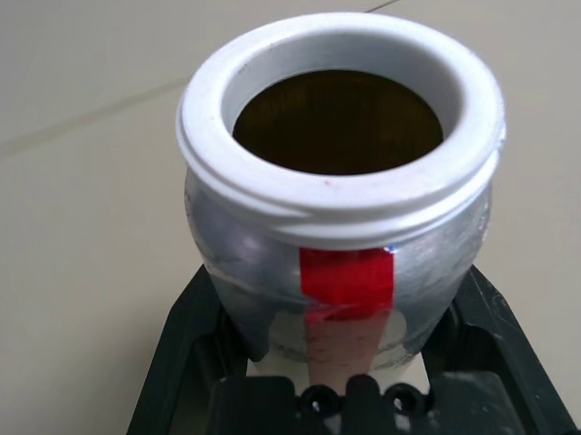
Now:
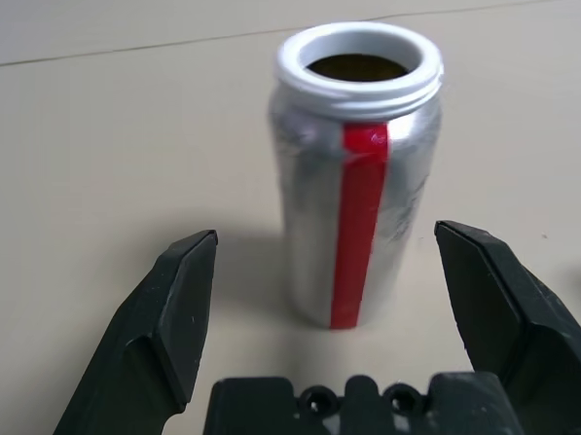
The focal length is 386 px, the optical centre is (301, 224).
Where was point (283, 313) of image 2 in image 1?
hidden
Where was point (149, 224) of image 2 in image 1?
hidden
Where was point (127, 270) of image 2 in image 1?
hidden
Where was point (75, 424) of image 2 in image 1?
on the gripper
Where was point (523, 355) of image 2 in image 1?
on the gripper
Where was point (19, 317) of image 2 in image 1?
out of view
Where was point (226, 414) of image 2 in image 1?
on the gripper
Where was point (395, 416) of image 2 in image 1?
on the gripper
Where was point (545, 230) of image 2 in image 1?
out of view
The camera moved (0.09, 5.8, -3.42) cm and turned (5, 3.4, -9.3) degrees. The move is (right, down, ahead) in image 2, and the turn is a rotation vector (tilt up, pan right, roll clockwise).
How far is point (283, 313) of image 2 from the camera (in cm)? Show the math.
Match in image 1: hidden, so can't triangulate
Depth: about 18.4 cm
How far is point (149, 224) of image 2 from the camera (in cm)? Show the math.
Match in image 1: hidden, so can't triangulate
Depth: about 22.3 cm
